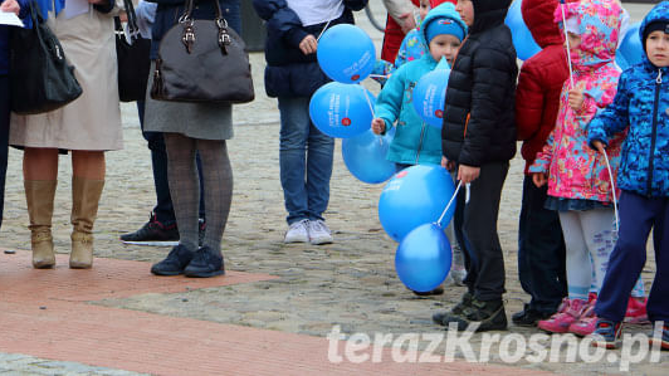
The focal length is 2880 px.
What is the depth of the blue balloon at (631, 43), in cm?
1281.0
